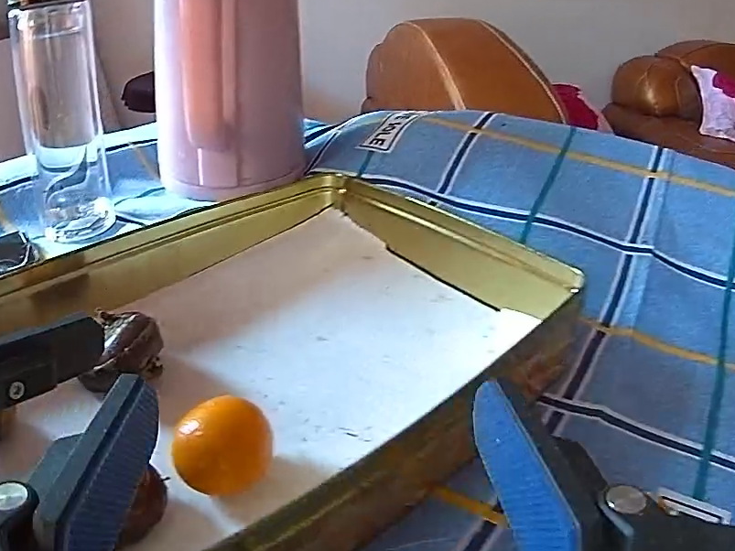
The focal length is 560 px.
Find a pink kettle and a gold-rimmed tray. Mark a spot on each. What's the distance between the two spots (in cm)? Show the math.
Pink kettle: at (230, 74), depth ~ 41.4 cm
Gold-rimmed tray: at (454, 230), depth ~ 31.9 cm
Gap across the image ~ 18.8 cm
Depth gap = 41.4 - 31.9 = 9.5 cm
Distance = sqrt(gap across the image**2 + depth gap**2) = sqrt(18.8**2 + 9.5**2) = 21.1 cm
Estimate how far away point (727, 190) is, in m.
0.337
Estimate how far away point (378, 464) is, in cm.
16.4
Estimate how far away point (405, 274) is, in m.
0.343
